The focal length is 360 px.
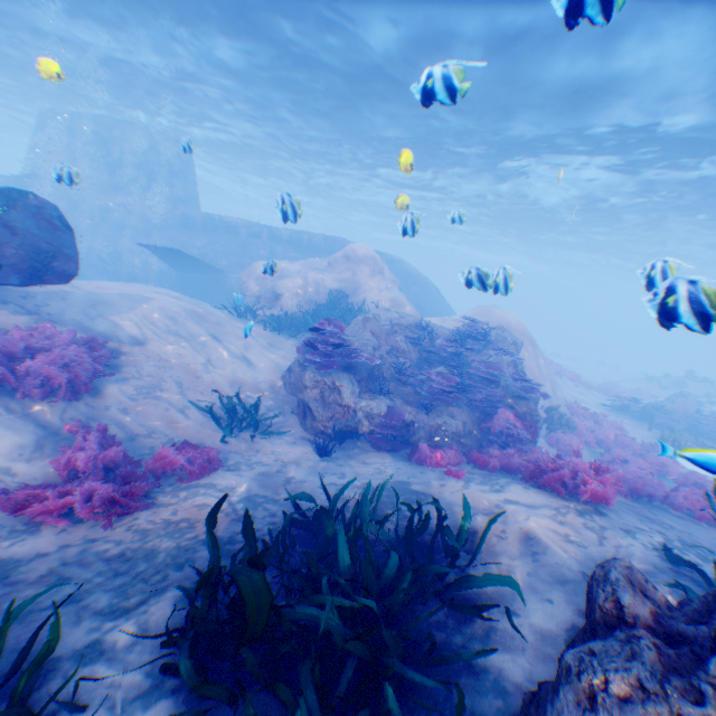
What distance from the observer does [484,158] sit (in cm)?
2148

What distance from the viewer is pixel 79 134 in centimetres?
2248

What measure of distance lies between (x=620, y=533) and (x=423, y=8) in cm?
1506

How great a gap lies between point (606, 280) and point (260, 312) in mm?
63077

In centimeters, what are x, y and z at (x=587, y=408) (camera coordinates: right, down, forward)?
(1139, 252, 1773)

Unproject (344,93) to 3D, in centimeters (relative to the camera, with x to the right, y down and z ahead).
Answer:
(-68, -1285, 1739)

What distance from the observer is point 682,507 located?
24.6 feet

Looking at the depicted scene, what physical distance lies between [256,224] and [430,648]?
2408 cm

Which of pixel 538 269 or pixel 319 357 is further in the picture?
pixel 538 269

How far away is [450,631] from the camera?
346 cm

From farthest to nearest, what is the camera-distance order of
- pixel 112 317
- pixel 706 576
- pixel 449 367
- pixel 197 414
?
pixel 449 367 > pixel 112 317 > pixel 197 414 > pixel 706 576

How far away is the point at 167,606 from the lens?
11.5 ft

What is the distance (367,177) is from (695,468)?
31281mm

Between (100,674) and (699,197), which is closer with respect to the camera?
(100,674)

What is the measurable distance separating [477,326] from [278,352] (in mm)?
7191

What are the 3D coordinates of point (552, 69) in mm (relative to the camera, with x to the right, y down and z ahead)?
(7010, -10404, 12930)

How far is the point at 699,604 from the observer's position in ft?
9.68

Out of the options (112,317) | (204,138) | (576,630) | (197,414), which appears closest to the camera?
(576,630)

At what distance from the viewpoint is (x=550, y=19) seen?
10.8m

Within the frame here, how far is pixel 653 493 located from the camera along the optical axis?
25.6 ft

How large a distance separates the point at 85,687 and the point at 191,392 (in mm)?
6639

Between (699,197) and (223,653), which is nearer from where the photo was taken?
(223,653)

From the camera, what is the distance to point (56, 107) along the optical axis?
28.2 meters
